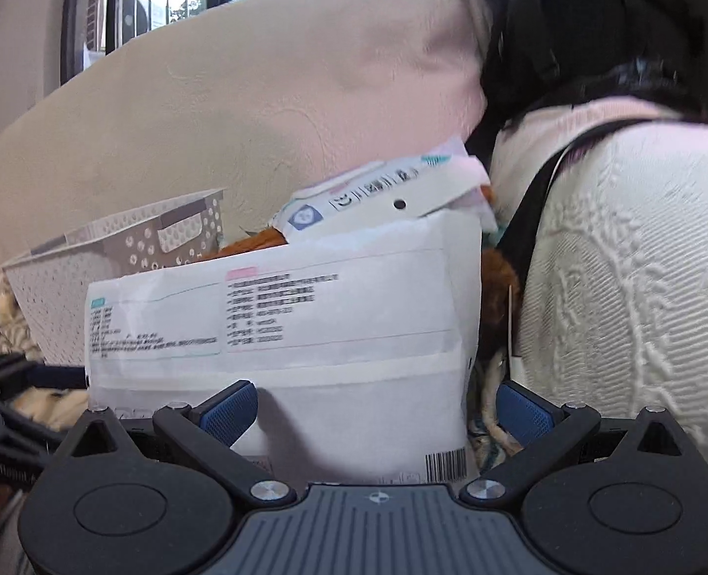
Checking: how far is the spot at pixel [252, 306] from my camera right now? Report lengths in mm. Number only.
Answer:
159
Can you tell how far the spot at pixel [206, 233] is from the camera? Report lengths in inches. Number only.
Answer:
11.6
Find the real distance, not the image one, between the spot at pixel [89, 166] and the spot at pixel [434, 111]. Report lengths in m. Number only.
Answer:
0.567
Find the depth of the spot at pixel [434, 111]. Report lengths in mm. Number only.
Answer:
412
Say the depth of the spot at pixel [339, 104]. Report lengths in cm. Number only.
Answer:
42.3
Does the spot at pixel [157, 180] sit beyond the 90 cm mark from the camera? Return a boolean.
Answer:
False
